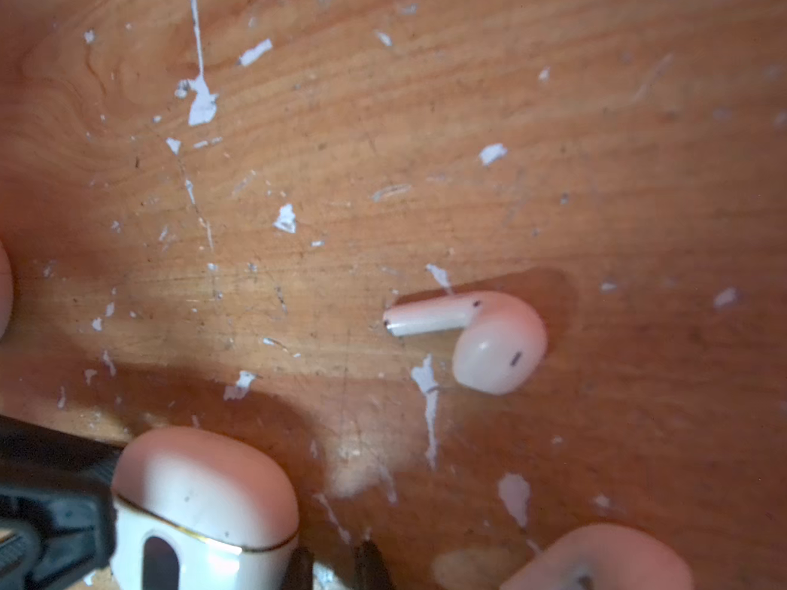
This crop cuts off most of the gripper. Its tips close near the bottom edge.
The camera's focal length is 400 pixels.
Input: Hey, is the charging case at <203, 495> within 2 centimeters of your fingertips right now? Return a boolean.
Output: false
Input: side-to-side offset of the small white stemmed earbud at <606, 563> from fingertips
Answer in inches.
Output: From here, 1.9 inches right.
